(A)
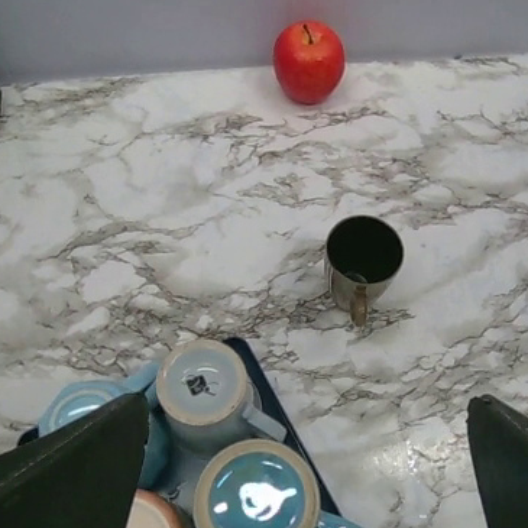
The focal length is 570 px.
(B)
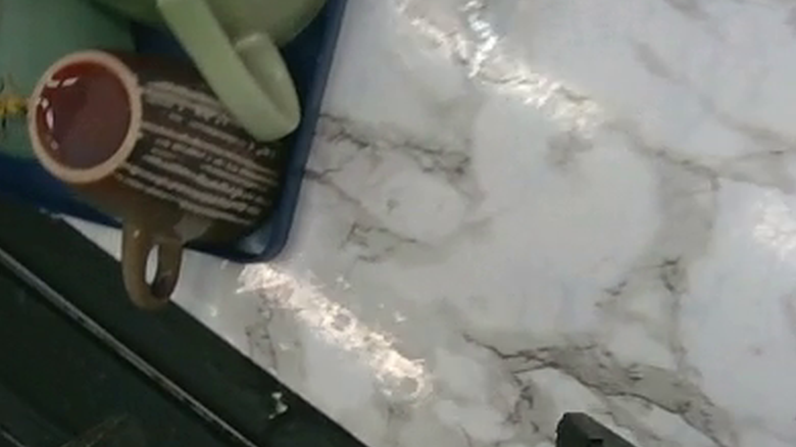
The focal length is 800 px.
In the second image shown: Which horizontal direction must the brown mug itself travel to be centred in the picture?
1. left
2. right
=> 2
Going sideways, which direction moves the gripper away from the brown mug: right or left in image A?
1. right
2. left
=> 2
